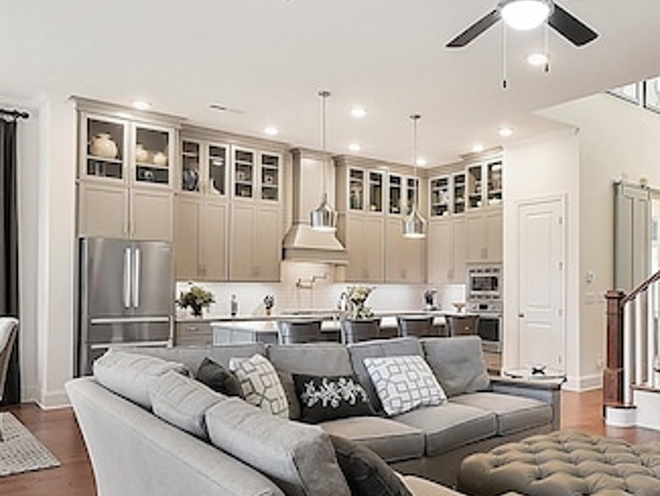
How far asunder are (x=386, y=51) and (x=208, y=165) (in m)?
3.47

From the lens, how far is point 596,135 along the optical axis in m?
7.06

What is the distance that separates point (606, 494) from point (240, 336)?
4466 mm

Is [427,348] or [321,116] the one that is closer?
[427,348]

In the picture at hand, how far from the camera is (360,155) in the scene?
8816 millimetres

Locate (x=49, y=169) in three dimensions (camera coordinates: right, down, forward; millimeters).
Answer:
(-2635, -716, 6727)

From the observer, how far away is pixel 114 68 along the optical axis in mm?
5852

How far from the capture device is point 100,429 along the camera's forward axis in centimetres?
258

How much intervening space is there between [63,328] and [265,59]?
11.2 ft

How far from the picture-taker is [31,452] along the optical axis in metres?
4.88

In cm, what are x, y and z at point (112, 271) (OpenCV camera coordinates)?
(-210, 27, 669)

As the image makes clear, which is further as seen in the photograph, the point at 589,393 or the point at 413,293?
the point at 413,293

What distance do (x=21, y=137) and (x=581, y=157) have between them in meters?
6.01

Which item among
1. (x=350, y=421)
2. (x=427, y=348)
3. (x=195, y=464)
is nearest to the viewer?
(x=195, y=464)

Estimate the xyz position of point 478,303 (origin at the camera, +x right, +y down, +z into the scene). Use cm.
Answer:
(207, 78, 822)

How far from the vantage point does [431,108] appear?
21.1ft

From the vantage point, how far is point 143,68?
5797mm

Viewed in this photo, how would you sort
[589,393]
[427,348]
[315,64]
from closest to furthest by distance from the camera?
[427,348] → [315,64] → [589,393]

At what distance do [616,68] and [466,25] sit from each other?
1541 millimetres

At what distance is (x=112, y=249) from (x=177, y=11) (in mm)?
2899

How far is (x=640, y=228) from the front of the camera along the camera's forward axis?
7367 mm

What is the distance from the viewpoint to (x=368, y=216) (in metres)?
8.88
